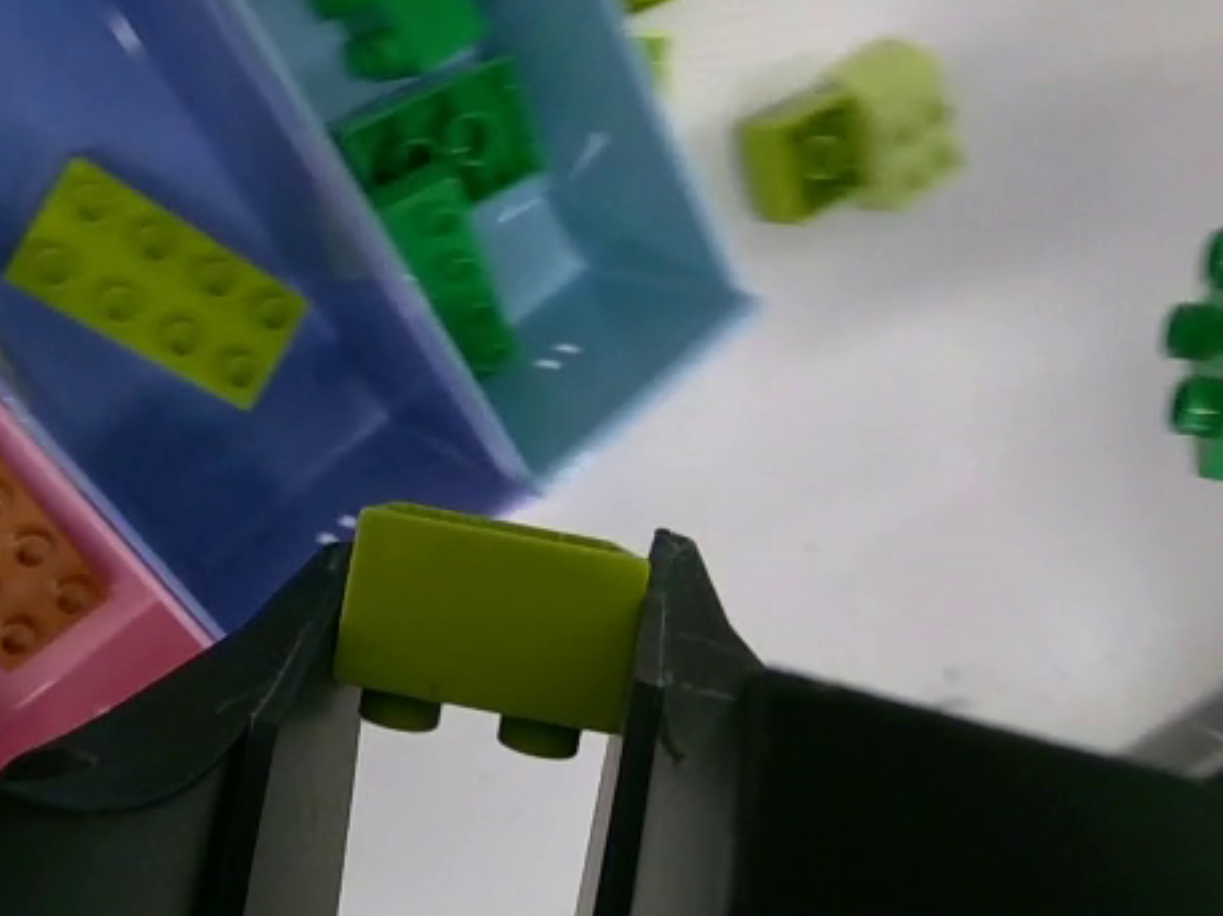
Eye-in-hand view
breadth of the yellow-green lego located at <108, 257> (inches): 1.2
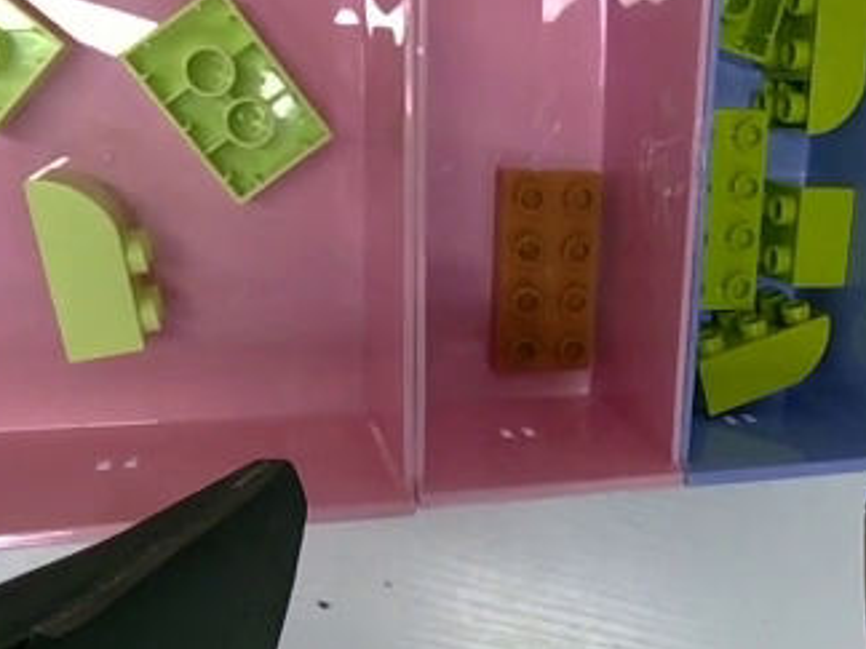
breadth of the orange brick (inches): 1.3
